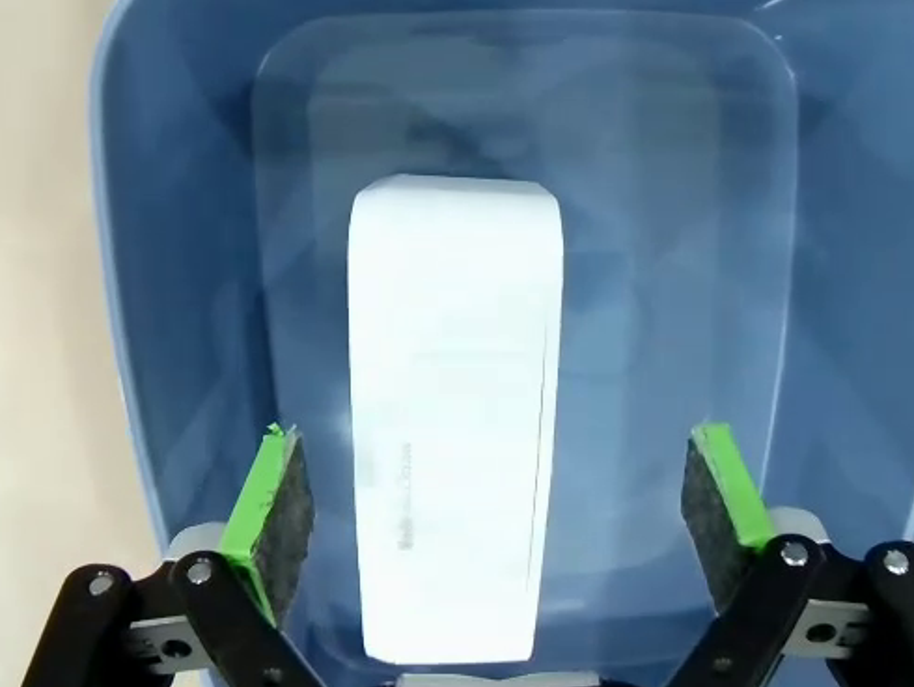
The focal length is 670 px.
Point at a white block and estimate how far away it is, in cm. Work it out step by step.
Location: (456, 417)
Opposite edges: (351, 420), (554, 420)
Span in pixels = 554 - 351 = 203 px
Physical span: about 4.9 cm
Depth = focal length * physical span / span in pixels = 670 * 4.9 / 203 = 16.2 cm
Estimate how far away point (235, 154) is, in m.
0.205
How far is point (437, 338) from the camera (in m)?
0.151
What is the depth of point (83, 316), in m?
0.234
